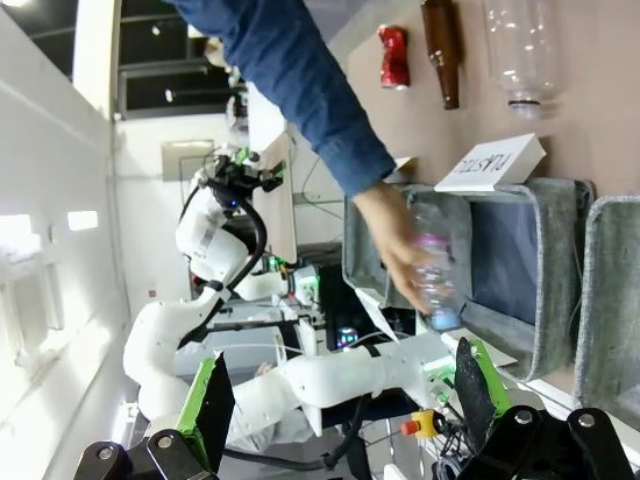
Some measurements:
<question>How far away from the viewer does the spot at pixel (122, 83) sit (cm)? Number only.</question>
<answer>541.1</answer>
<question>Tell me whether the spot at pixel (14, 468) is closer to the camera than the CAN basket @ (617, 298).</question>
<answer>No.</answer>
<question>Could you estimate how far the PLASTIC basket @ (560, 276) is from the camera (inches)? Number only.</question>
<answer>15.4</answer>
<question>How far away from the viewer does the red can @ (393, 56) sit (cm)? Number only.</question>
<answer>76.7</answer>
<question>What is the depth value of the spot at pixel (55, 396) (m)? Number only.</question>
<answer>2.384</answer>
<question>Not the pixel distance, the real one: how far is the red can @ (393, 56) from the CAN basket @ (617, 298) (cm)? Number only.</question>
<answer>61.2</answer>
